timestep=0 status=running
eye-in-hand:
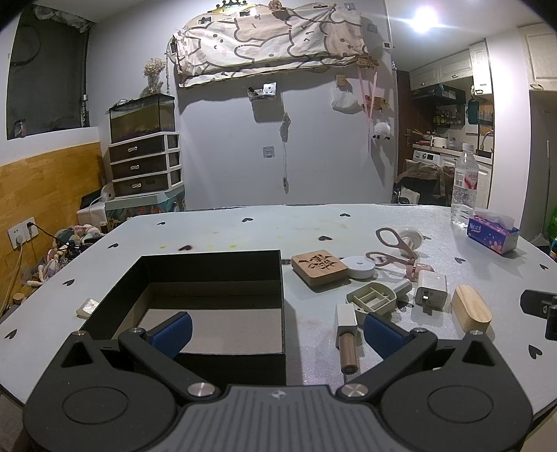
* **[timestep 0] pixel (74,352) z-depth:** 6.8 centimeters
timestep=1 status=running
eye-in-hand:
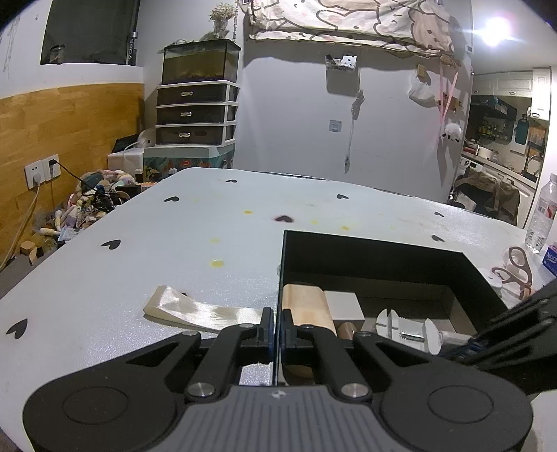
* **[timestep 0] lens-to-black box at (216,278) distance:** 34.1 centimeters
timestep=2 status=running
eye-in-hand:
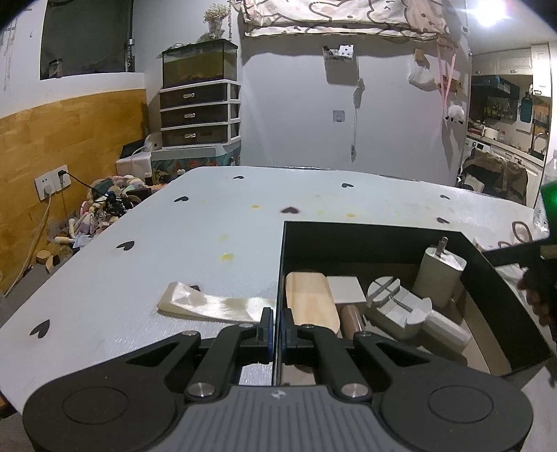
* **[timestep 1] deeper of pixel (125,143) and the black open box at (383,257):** Pixel (125,143)
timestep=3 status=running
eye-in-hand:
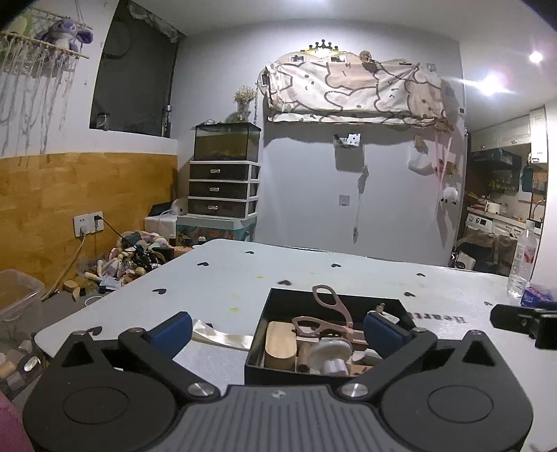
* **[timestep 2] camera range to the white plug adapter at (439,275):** 21.6 centimeters
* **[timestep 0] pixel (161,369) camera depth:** 6.7 centimeters
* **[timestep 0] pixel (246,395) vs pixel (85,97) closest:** Pixel (246,395)
